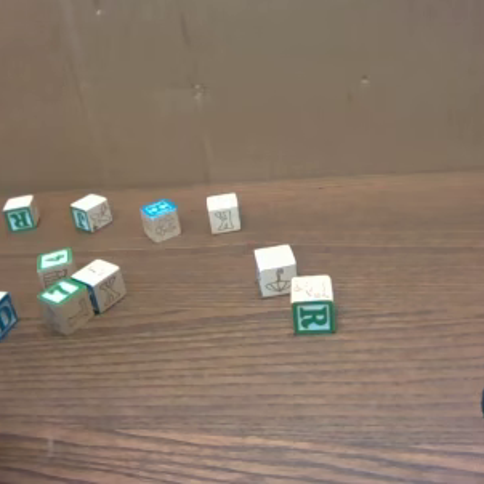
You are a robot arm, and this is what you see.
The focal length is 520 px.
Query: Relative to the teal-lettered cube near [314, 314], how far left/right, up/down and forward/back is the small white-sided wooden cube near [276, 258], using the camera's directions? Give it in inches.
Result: left 1.0, up 1.4, forward 1.9
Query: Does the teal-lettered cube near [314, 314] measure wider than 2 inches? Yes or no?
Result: No
